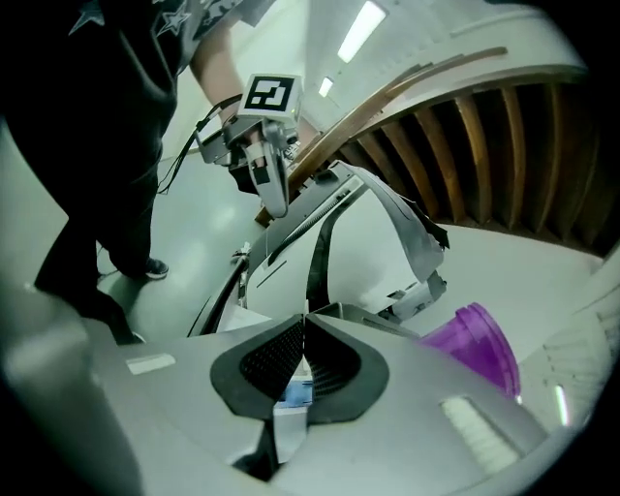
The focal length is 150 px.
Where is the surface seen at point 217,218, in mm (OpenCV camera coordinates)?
(-866, -244, 1268)

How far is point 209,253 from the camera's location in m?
1.020

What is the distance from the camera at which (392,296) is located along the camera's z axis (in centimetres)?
48.4

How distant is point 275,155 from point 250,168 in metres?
0.039

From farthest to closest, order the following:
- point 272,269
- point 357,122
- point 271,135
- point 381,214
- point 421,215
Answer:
point 357,122 → point 272,269 → point 421,215 → point 381,214 → point 271,135

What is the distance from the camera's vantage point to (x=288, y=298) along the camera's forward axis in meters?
0.538

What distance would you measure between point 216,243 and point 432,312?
1.938m

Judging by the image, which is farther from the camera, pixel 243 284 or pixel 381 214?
pixel 243 284

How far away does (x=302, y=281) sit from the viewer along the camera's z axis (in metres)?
0.513

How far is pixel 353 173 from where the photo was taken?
1.754 ft

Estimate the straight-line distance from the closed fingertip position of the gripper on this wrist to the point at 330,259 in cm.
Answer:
38.1

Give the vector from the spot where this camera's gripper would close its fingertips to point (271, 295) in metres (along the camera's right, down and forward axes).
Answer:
(-0.149, 0.173, 0.498)

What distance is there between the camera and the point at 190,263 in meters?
0.863

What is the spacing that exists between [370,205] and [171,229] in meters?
1.304

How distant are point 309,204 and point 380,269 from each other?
41.3cm

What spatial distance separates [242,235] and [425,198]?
1.881 m

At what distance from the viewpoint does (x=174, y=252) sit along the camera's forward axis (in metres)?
0.814

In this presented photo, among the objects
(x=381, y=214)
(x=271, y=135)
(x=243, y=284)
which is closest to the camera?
(x=271, y=135)

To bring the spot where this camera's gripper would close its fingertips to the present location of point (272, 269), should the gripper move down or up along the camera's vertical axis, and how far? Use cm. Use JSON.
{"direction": "down", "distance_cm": 6.6}

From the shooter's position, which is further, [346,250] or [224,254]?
[224,254]

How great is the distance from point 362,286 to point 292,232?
15.07 inches

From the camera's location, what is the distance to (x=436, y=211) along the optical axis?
4.301 ft

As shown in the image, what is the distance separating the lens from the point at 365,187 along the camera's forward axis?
0.466 metres

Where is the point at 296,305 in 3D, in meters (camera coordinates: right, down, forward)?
(-0.039, 0.226, 0.508)

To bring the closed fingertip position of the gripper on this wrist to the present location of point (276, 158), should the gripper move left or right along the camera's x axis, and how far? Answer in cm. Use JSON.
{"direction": "left", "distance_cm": 3.8}

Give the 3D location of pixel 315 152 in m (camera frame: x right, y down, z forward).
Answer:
(0.070, -0.832, 1.207)

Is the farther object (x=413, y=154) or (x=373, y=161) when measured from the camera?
(x=373, y=161)
